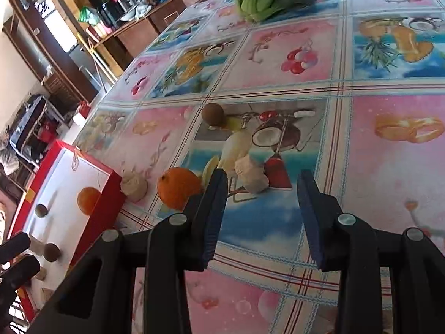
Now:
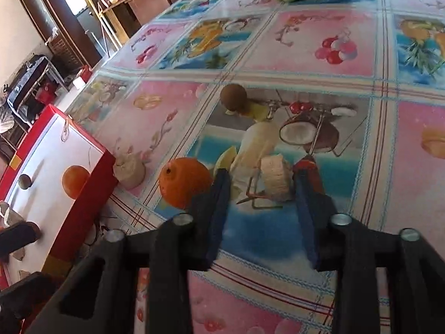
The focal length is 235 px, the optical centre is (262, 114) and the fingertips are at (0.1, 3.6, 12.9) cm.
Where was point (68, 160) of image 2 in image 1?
[80, 185]
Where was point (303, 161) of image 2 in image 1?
[271, 159]
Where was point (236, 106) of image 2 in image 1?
[216, 122]
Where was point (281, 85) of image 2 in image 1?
[253, 99]
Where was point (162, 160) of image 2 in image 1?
[161, 174]
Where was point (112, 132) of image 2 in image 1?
[116, 157]
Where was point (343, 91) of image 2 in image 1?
[304, 96]
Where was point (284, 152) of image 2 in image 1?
[256, 154]
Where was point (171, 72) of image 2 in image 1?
[162, 100]
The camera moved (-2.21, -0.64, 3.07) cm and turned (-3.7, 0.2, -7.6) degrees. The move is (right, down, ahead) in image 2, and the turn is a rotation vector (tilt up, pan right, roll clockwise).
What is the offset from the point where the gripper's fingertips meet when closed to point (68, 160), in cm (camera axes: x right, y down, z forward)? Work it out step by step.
In image 1: (80, 185)
Lens distortion: too large to triangulate
Depth by eye ≈ 20.1 cm
Right of the camera ≈ -22.7 cm
Down from the camera ≈ 5.3 cm
Offset = (right, down, depth) - fingertips = (-22.7, 5.3, 20.1) - (0.1, 3.6, 12.9) = (-22.8, 1.7, 7.2) cm
Between the fingers? no
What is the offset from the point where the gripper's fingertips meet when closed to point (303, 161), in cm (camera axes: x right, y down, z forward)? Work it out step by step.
In image 1: (271, 159)
Lens distortion: small
Without the rotation = (271, 159) rotated by (3.7, -0.2, 7.6) degrees = (265, 144)
Disparity in x = 265 - 303 = -38 px
Pixels from centre = 265 - 262 = 3 px
Depth = (focal length * move right - pixels from centre * move ahead) / disparity = (235 * (-2.21) - 3 * 3.07) / (-38) = (-519.35 - 9.21) / (-38) = -528.56 / (-38) = 13.9 cm
Right of the camera = (x - centre x) * depth / focal length = (303 - 262) * 13.9 / 235 = 2.4 cm
Down from the camera = (y - centre y) * depth / focal length = (161 - 114) * 13.9 / 235 = 2.8 cm
Offset = (right, down, depth) - fingertips = (2.4, 2.8, 13.9) - (0.1, 3.6, 12.9) = (2.3, -0.8, 1.0) cm
Between the fingers? maybe
